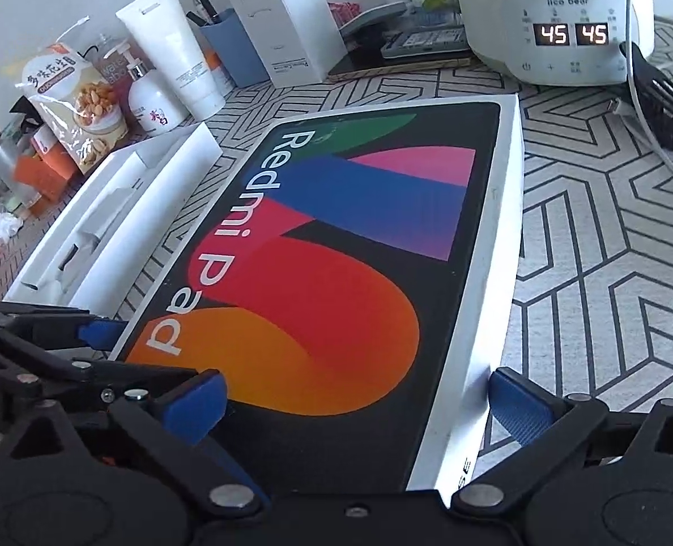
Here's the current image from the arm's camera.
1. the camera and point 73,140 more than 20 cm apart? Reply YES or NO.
YES
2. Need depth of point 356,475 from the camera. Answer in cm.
roughly 10.5 cm
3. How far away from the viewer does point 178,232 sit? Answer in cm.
roughly 32.7 cm
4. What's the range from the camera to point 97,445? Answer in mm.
roughly 75 mm
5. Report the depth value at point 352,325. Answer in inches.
roughly 5.4 in
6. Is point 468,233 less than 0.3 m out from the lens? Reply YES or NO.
YES
